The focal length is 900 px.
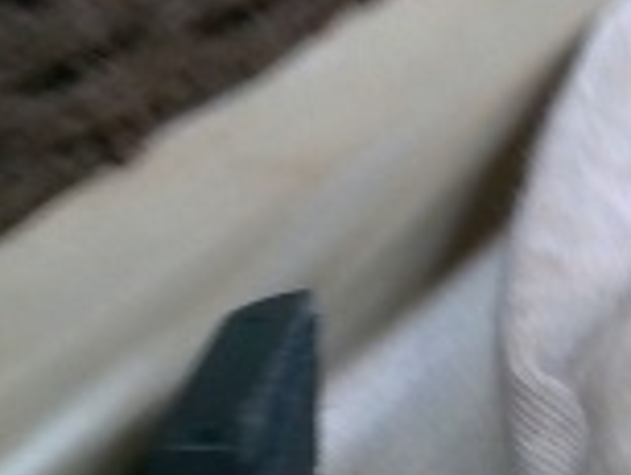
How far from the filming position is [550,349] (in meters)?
0.106

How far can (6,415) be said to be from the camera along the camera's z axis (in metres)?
0.127

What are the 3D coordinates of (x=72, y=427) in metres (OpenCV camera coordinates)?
(-0.033, 0.026, 0.125)

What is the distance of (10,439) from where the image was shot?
0.409 ft

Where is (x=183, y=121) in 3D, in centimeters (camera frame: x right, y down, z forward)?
(-2.1, -1.8, 15.0)

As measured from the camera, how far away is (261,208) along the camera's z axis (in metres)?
0.141

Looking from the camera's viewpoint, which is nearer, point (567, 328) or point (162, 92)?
point (567, 328)

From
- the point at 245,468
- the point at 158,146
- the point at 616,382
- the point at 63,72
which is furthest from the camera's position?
the point at 158,146

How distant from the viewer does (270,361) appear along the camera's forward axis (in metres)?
0.085

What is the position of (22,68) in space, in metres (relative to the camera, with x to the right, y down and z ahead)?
(-0.037, -0.021, 0.122)

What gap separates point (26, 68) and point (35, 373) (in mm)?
41

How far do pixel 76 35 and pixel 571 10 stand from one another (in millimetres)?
85

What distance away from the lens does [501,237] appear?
5.26 inches

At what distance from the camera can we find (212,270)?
13.6 cm

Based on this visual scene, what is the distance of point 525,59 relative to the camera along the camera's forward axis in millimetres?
153

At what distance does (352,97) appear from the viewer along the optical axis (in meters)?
0.151

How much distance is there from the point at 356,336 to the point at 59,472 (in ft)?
0.144

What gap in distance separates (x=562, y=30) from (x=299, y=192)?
0.183ft

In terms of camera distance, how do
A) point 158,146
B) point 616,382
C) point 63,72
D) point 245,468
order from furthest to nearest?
point 158,146
point 63,72
point 616,382
point 245,468

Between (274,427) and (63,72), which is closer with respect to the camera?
(274,427)

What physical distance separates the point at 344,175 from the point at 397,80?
0.83 inches

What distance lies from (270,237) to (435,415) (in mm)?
37
